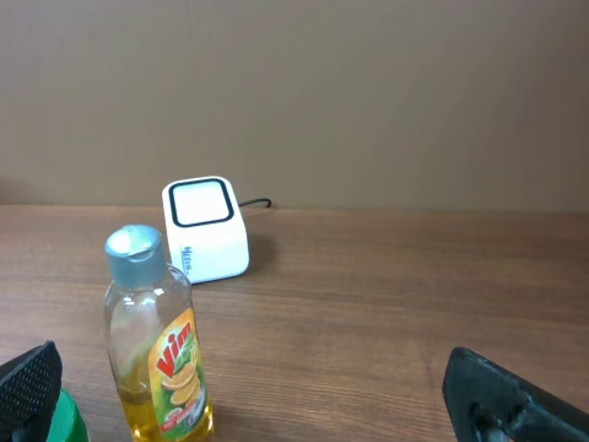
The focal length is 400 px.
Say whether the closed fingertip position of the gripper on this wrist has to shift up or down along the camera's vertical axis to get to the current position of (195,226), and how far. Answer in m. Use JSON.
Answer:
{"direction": "up", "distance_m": 0.028}

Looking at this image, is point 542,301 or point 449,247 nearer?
point 542,301

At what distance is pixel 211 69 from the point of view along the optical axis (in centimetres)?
55.8

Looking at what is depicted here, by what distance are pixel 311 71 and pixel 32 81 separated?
440 mm

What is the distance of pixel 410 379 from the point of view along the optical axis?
0.33 metres

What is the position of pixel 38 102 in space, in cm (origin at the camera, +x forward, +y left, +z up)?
(60.3, 41.6, 19.3)

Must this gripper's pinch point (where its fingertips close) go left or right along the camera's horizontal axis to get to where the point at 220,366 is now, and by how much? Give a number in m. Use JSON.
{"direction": "left", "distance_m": 0.055}

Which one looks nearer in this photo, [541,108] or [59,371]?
[59,371]

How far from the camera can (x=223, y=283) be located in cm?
45.5

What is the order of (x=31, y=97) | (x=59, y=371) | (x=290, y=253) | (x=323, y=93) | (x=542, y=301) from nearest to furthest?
(x=59, y=371), (x=542, y=301), (x=290, y=253), (x=323, y=93), (x=31, y=97)

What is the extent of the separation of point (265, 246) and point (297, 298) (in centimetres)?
12.2

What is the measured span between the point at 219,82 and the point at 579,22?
44.7 cm

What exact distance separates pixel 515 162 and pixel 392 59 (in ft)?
0.74

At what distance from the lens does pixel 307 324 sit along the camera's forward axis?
0.39m

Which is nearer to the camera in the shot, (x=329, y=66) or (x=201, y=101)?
(x=329, y=66)

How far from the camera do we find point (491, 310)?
41.1cm

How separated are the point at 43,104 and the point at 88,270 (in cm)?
31.5

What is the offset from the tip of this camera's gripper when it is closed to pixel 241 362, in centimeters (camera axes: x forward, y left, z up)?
(25.1, 3.7, -9.0)

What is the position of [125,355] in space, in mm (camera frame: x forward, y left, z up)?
(225, 100, -79)

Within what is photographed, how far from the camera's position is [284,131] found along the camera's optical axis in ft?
1.94

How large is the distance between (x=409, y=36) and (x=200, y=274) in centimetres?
39.5

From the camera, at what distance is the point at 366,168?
0.60 metres

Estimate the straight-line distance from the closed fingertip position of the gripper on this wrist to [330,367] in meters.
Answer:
0.27

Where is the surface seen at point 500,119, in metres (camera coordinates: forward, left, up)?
(0.556, -0.271, 0.135)

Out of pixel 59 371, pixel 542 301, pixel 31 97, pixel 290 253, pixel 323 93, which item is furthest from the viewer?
pixel 31 97

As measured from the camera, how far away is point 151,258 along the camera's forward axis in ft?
0.69

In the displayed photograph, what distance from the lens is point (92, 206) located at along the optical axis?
0.67 meters
